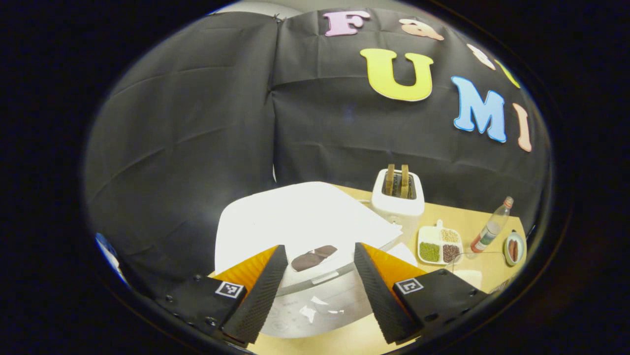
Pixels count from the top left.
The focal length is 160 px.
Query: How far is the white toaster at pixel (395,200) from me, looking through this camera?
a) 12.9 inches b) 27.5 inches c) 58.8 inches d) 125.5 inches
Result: a
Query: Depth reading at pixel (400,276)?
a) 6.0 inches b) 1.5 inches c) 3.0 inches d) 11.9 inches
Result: c
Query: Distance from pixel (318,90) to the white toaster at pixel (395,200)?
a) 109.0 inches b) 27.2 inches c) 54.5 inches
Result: b
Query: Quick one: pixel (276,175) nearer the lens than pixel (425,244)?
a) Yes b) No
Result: b
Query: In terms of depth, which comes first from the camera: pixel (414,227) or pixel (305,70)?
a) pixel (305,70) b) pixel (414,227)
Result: b
